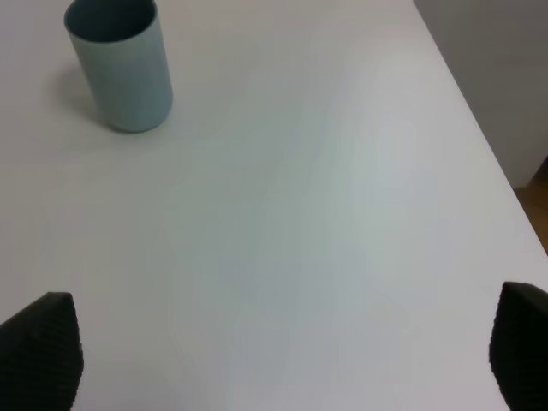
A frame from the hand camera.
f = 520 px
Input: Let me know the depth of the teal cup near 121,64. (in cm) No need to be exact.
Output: 40 cm.
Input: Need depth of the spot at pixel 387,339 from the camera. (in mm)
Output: 364 mm.
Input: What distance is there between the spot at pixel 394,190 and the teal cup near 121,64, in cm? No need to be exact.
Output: 24 cm.
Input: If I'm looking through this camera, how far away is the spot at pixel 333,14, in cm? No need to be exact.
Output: 61 cm.
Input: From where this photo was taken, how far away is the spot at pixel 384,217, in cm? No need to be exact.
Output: 43 cm.
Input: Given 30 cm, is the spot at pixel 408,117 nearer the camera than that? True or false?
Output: False.
